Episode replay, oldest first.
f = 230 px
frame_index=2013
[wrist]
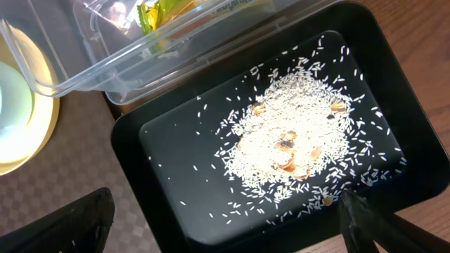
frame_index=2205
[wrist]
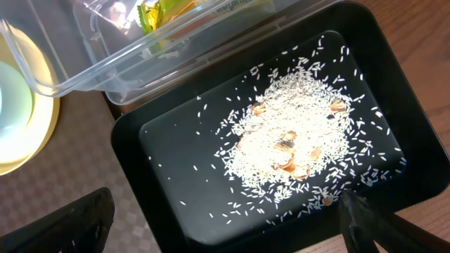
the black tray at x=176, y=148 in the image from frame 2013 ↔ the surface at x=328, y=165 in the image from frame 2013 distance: 16.5 cm
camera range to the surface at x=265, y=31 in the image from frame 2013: 24.4 cm
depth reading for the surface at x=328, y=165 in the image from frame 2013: 23.8 cm
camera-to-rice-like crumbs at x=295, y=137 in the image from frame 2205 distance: 24.2 cm
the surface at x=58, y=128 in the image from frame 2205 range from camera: 28.1 cm
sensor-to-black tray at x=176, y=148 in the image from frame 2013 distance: 26.1 cm
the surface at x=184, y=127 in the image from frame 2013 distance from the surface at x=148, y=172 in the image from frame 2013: 6.6 cm
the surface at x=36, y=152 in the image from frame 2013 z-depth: 27.3 cm
